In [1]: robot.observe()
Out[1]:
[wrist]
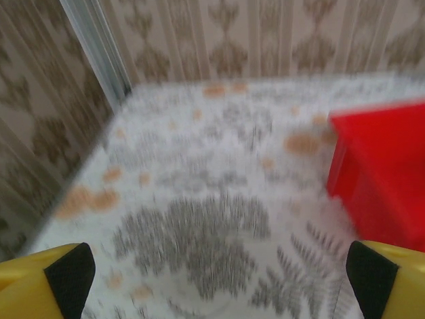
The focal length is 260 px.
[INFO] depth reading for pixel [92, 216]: 28.9 cm.
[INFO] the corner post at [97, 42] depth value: 44.2 cm.
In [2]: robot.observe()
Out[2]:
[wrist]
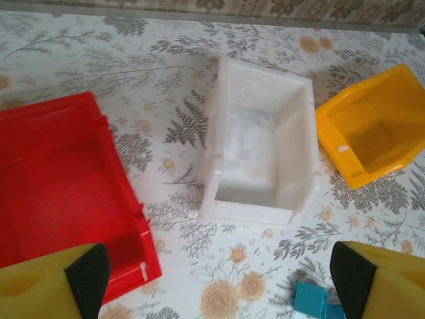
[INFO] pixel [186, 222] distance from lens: 30.2 cm.
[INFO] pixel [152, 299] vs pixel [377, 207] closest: Pixel [152, 299].
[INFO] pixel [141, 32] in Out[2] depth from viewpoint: 37.6 cm.
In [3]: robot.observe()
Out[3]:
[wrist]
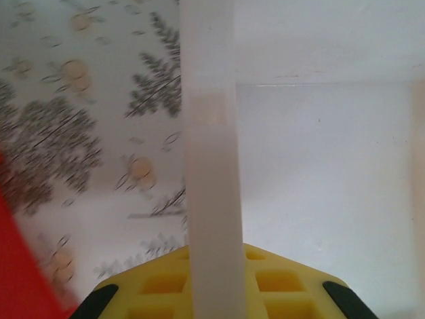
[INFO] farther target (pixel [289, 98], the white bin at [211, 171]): Pixel [289, 98].
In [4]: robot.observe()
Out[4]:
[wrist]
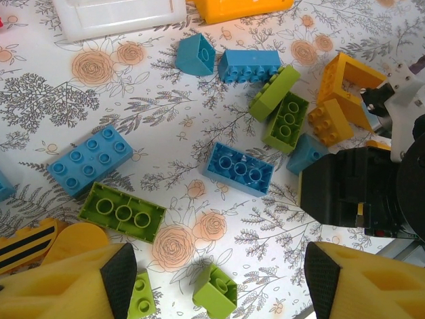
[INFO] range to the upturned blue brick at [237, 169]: 26.2 cm.
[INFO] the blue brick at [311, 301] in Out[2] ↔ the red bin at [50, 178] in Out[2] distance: 31.0 cm.
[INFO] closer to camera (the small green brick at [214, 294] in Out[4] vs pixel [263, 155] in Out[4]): The small green brick at [214, 294] in Out[4].
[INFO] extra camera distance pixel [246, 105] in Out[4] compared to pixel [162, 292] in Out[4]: 7.3 cm.
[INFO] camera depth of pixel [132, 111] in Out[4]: 26.5 cm.
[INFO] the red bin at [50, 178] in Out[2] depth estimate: 27.7 cm.
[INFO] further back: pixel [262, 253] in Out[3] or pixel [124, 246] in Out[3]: Pixel [124, 246] in Out[3].
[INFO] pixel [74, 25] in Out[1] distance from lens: 41.0 cm.
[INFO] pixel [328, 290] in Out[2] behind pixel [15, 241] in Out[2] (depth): 7.6 cm.
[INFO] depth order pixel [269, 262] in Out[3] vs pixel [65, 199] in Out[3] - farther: Pixel [65, 199] in Out[3].
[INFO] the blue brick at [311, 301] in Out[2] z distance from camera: 28.7 cm.
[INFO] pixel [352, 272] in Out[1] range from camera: 9.0 cm.
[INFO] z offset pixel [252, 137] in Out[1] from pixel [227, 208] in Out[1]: 7.1 cm.
